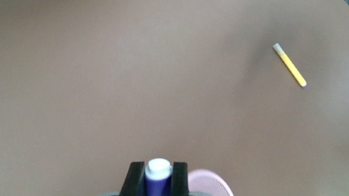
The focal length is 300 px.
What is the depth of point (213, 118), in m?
0.562
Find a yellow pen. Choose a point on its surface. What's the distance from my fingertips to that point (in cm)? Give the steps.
Where the fingertips would meet: pixel (157, 180), depth: about 16.4 cm
Yellow pen: pixel (289, 65), depth: about 78.4 cm
Ahead = object depth - fingertip depth = 78.4 - 16.4 = 62.0 cm
Right of the fingertips: about 30.9 cm
Down from the fingertips: about -6.8 cm
Straight-line distance = sqrt(ahead^2 + right^2 + down^2) = sqrt(62.0^2 + 30.9^2 + (-6.8)^2) = 69.6 cm
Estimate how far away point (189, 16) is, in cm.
68.2
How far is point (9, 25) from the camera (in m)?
0.447
